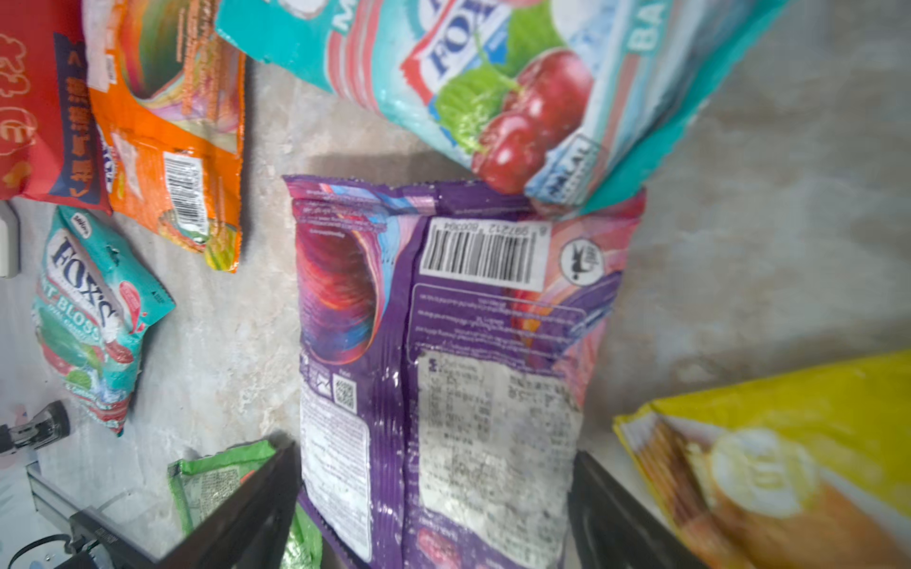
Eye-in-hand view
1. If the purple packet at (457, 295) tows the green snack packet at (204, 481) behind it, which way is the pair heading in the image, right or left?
right
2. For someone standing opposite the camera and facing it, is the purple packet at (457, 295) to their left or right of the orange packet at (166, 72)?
left
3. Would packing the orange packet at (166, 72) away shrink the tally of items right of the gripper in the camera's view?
no
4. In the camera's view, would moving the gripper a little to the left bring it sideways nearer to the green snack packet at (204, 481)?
yes
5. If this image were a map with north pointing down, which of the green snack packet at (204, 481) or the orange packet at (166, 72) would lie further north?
the green snack packet
